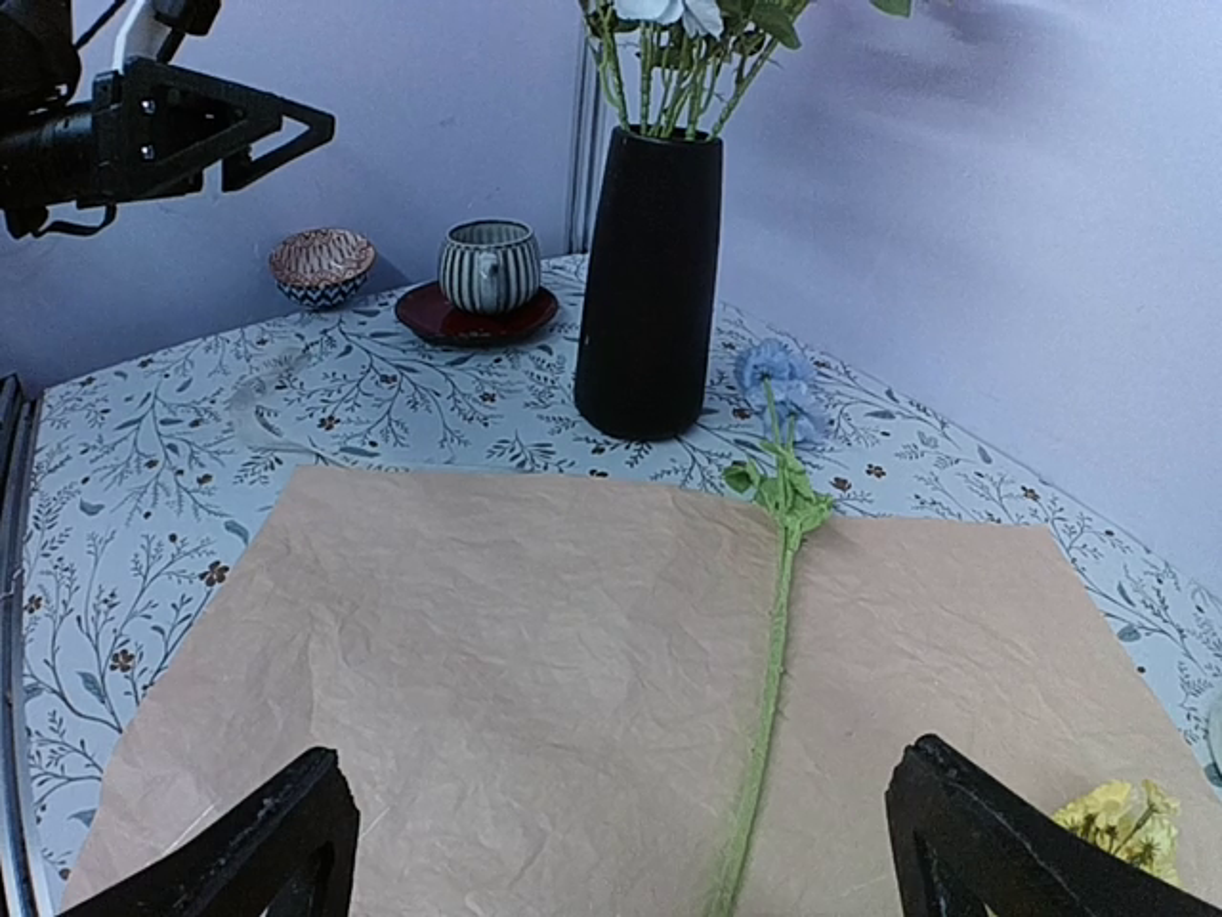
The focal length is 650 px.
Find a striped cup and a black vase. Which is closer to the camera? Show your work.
Striped cup: at (489, 268), depth ≈ 56.0 cm
Black vase: at (652, 287), depth ≈ 40.4 cm
Comparison: 40.4 < 56.0
Answer: black vase
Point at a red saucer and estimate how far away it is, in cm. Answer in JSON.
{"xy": [440, 323], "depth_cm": 58.0}
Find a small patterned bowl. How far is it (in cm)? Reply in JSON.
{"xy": [319, 266], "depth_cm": 64.4}
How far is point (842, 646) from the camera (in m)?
0.32
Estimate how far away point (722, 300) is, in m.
0.72
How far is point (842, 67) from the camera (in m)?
0.50
